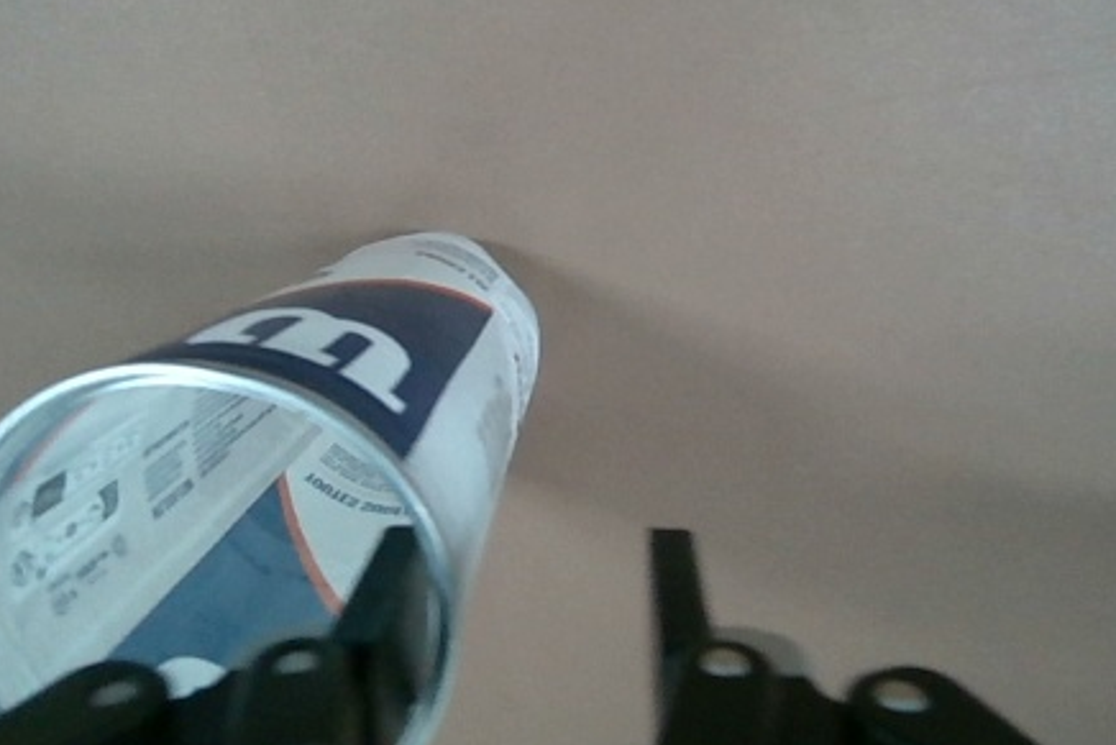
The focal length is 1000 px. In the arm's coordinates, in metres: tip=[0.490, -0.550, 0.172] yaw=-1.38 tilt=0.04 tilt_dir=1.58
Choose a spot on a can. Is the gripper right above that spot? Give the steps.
Can: at (175, 510)
Spot straight below the gripper: (586, 383)
Offset right in the picture: about -0.080 m
Offset up in the picture: about 0.004 m
Picture right, in the arm's axes = (cos(yaw), sin(yaw)) = (cos(-1.38), sin(-1.38)) = (0.190, -0.982)
Picture up, in the arm's axes = (-sin(yaw), cos(yaw)) = (0.982, 0.190)
Move = offset right * picture right + offset up * picture up = -0.080 * (0.190, -0.982) + 0.004 * (0.982, 0.190) = (-0.011, 0.079) m
Target = tip + move = (0.490, -0.550) + (-0.011, 0.079) = (0.479, -0.471) m
Distance to move = sqrt((-0.011)^2 + 0.079^2) = 0.080 m
Lined up (within 0.02 m)? 0.080 >= 0.02, so no
